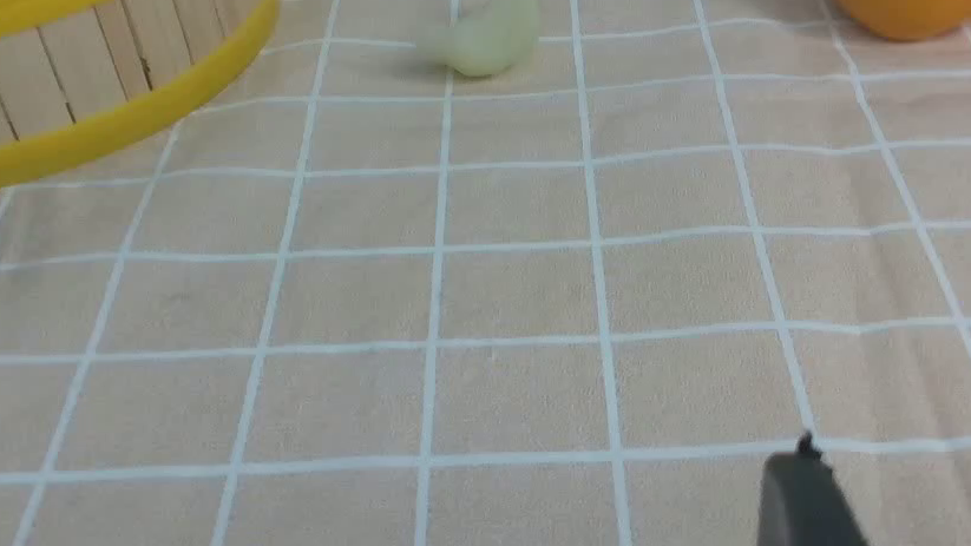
**Question:** In terms of width, is the dumpling seen at [486, 33] smaller than 59 millimeters? Yes or no?
**Answer:** yes

**Question:** In the picture, is the dumpling seen at [486, 33] further left or further right than the steamer seen at [13, 64]?
**Answer:** right

